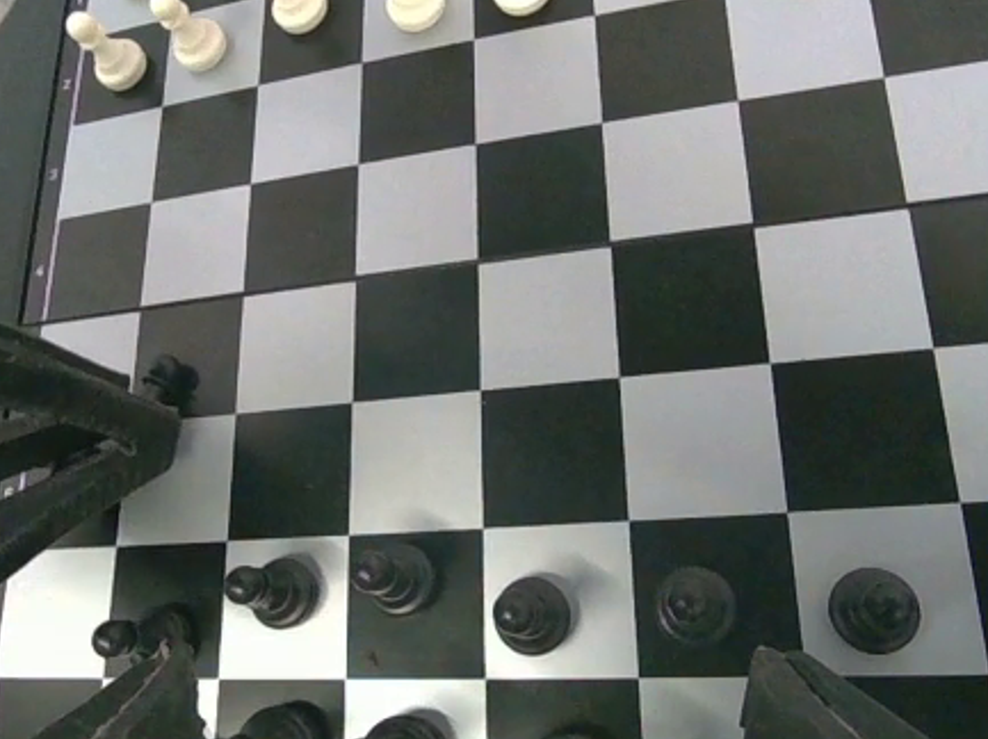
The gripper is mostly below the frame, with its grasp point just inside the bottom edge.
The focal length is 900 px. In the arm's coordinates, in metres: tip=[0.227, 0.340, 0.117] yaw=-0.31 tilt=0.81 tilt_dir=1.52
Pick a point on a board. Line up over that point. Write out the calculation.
Board: pixel (733, 263)
Spot straight below the gripper: (592, 698)
Gap right in the image: about 0.036 m
Gap up in the image: about 0.090 m
Image right, in the arm's axes = (cos(yaw), sin(yaw)) = (cos(-0.31), sin(-0.31)) = (0.952, -0.305)
Image up, in the arm's axes = (-sin(yaw), cos(yaw)) = (0.305, 0.952)
Move = gap right * image right + gap up * image up = 0.036 * (0.952, -0.305) + 0.090 * (0.305, 0.952) = (0.062, 0.075) m
Goal = tip + move = (0.227, 0.340) + (0.062, 0.075) = (0.289, 0.415) m
Length of the move = sqrt(0.062^2 + 0.075^2) = 0.097 m
Lined up before moving (within 0.02 m)? 0.097 >= 0.02, so no
